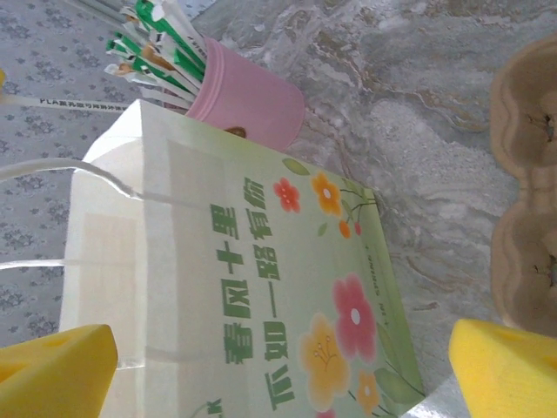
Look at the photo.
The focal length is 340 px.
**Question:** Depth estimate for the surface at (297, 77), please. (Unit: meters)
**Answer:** 0.487 meters.

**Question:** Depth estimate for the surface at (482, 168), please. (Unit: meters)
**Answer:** 0.299 meters.

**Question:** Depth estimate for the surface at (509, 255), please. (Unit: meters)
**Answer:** 0.232 meters.

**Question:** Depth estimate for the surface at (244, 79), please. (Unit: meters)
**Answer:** 0.396 meters.

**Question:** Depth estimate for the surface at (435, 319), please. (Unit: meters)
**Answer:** 0.309 meters.

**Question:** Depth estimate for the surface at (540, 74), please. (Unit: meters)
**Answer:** 0.244 meters.

